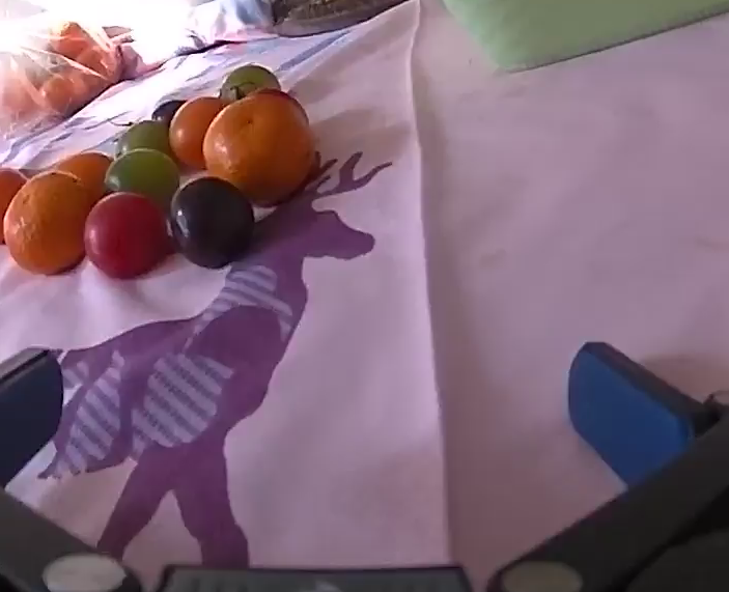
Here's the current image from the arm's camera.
Q: How far back from the lens is the surface at (28,537) (mm)? Leave out the unit.
A: 65
Q: From where the camera stands, is the surface at (559,286) or the surface at (45,326) closer?
A: surface at (559,286)
Q: Estimate depth: the surface at (345,94). (Unit: mm) Leave out the unit.
A: 337
